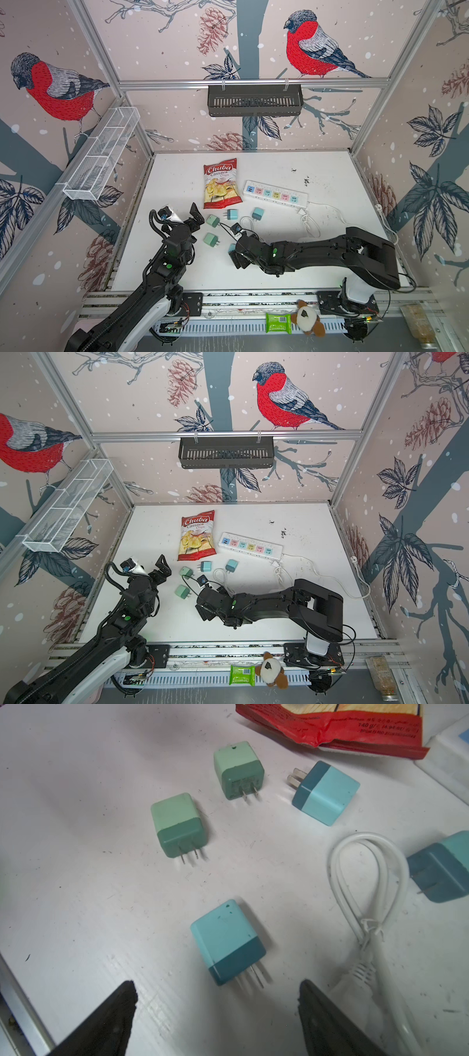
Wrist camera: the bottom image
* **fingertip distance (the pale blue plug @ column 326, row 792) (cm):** 17.7
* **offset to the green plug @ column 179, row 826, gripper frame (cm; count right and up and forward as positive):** [-3.1, +4.7, +11.0]
